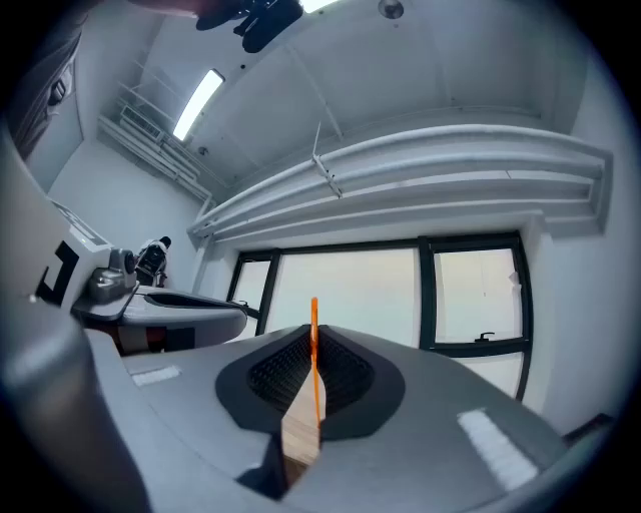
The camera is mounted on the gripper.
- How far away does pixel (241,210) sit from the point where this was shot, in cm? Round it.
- 157 centimeters
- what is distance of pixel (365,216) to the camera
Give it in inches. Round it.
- 45 inches
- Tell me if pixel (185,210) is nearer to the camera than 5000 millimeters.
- yes
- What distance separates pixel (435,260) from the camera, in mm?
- 1038 millimeters
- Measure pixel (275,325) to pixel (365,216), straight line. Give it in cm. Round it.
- 145 centimeters
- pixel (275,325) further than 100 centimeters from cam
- yes
